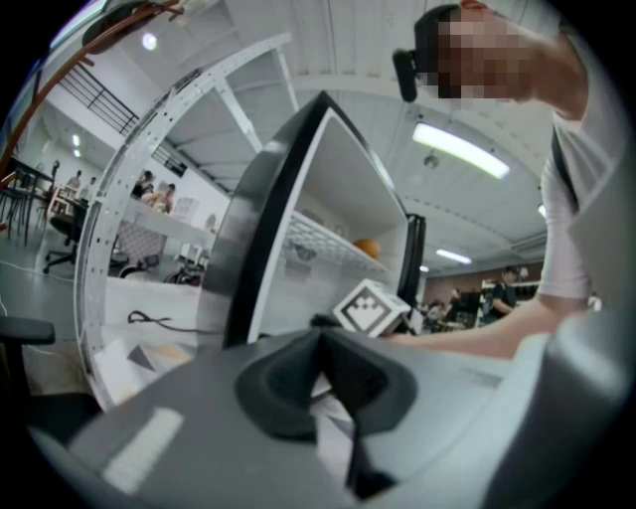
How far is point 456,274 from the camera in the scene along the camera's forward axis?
15.225 ft

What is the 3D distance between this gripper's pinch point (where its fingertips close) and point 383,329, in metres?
0.085

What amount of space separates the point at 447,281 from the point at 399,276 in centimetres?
667.1

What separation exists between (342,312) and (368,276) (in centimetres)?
27.7

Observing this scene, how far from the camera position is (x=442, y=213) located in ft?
8.098

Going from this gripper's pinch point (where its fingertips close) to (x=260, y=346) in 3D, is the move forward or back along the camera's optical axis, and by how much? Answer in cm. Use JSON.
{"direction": "back", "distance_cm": 3.6}

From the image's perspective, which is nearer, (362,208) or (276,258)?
(276,258)

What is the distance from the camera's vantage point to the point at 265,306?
337mm

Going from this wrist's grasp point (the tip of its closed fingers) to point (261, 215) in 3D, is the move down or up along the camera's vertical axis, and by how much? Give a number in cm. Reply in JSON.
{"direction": "up", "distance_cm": 8.6}

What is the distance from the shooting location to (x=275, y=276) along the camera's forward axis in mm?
354

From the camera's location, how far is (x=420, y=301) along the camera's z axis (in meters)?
5.505

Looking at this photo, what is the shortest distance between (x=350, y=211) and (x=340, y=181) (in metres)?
0.132

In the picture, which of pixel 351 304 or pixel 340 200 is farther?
pixel 340 200

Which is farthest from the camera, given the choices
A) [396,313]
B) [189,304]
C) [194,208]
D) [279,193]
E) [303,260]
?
[194,208]

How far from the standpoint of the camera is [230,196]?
104.4 cm

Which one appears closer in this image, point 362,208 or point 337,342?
point 337,342

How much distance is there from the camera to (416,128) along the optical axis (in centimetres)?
100.5

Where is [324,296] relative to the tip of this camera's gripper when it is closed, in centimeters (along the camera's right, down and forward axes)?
(0.7, 8.7, 36.9)

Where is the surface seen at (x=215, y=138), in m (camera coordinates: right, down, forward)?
(-0.461, -0.509, 0.481)

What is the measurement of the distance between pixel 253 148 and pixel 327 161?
441 mm

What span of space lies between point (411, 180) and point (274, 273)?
2661mm

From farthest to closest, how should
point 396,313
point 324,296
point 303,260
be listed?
point 324,296 → point 303,260 → point 396,313

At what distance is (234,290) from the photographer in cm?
11.0

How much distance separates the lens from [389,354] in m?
0.062

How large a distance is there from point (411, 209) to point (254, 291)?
333.7 cm

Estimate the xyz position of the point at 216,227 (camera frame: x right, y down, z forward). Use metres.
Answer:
(-2.767, -0.719, 3.503)

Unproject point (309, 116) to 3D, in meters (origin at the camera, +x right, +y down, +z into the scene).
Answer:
(-0.012, -0.164, 0.141)
